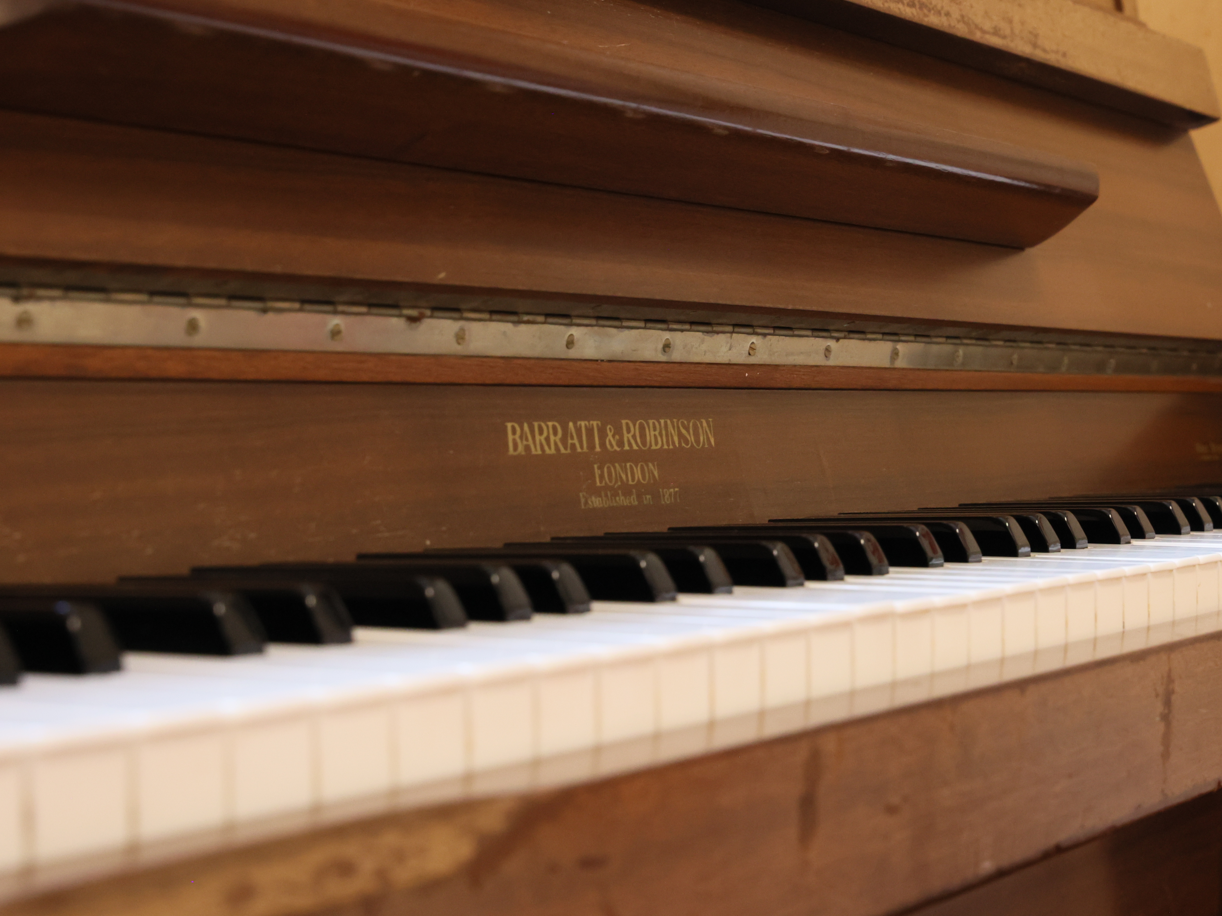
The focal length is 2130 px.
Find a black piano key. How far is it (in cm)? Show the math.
Location: (370, 592)
Opposite edges: (191, 571), (464, 611)
Size in pixels = √((464 - 191)² + (611 - 571)²) = 276 px
Physical size ≈ 7.8 cm
Depth = focal length × physical size / size in pixels = 2130 × 7.8 / 276 = 60.2 cm
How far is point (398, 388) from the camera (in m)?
0.753
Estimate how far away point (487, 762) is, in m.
0.533
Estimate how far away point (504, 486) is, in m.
0.776
